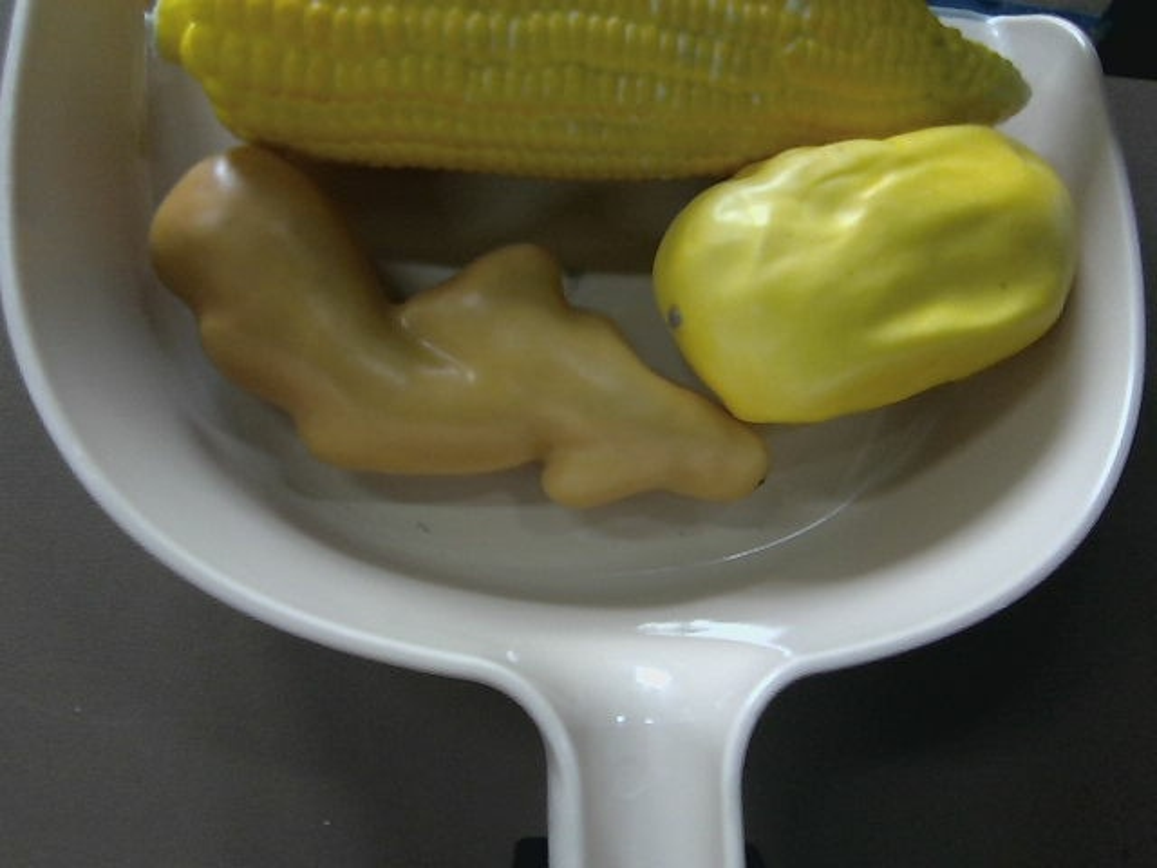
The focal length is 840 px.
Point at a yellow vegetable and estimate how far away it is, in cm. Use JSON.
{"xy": [850, 275], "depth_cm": 15.1}
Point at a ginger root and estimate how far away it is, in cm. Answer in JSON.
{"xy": [479, 375], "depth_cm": 16.7}
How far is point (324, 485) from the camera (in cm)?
18.0
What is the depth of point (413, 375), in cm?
16.5
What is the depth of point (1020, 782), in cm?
20.9
